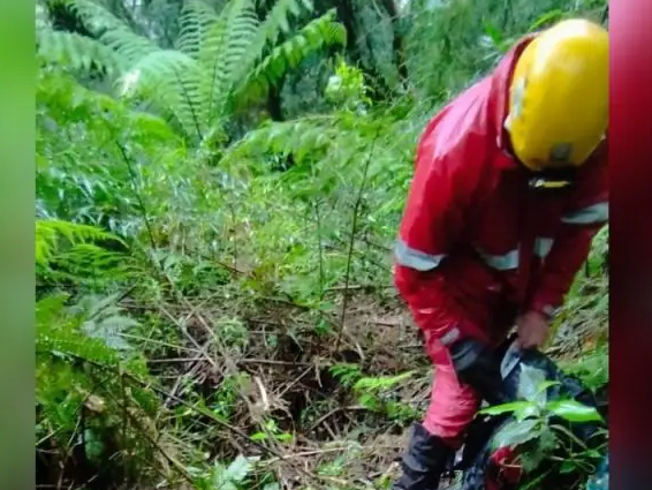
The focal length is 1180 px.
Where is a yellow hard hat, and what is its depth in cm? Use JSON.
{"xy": [560, 96], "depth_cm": 261.8}
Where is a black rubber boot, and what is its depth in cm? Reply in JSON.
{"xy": [423, 484], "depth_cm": 281.0}
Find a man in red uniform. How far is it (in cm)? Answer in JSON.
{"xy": [499, 227], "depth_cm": 276.6}
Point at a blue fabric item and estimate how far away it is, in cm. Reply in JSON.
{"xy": [597, 487], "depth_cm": 269.3}
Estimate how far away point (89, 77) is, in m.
2.84
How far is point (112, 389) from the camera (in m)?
2.84
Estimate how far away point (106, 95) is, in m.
2.85
